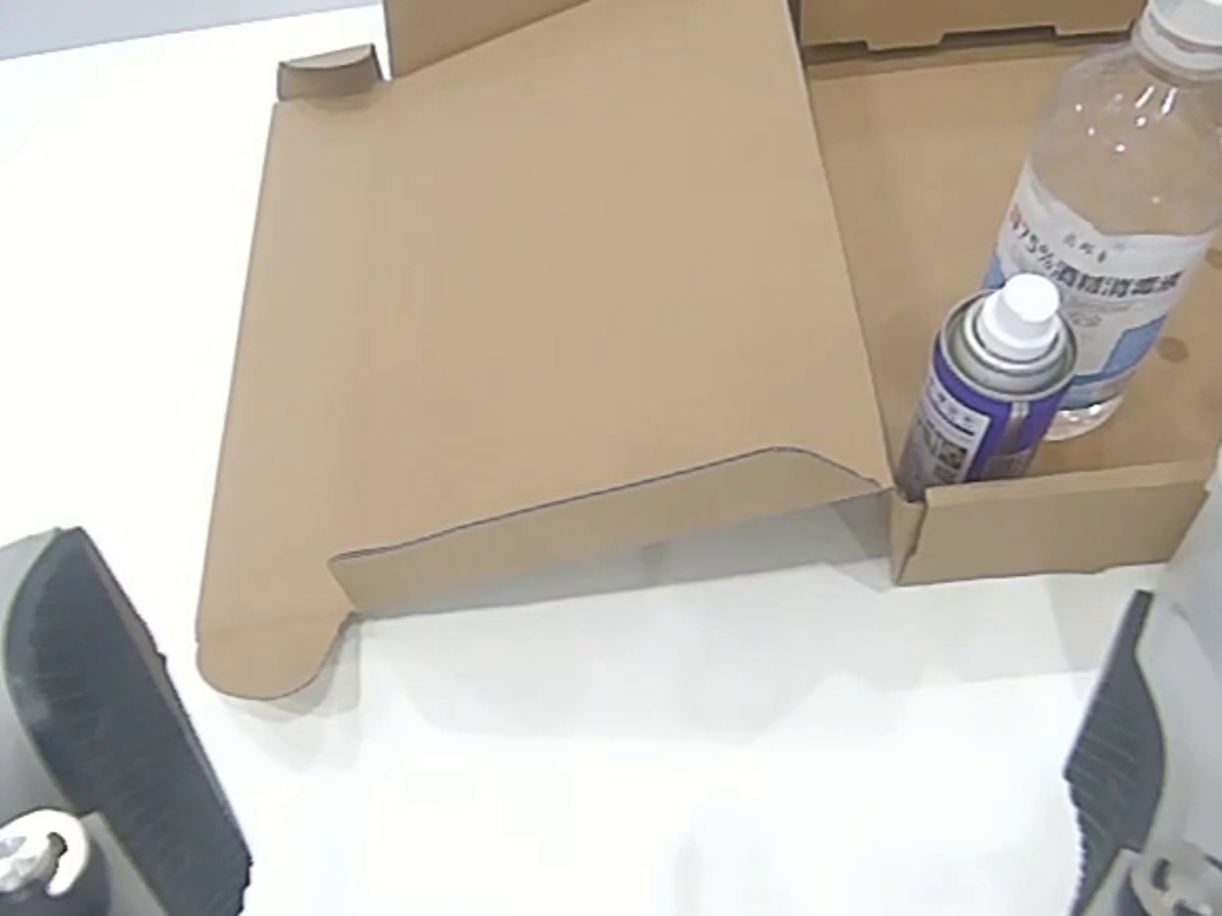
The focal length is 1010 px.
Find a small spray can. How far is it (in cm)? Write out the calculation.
Location: (1007, 351)
Edge pixels: (930, 373), (1054, 410)
Size in pixels = sqrt((1054 - 930)^2 + (410 - 373)^2) = 129 px
Actual size ≈ 4.0 cm
Distance from the camera = focal length * actual size / size in pixels = 1010 * 4.0 / 129 = 31.3 cm
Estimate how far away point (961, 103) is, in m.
0.491
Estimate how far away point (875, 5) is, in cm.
48.9
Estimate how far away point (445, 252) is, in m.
0.450
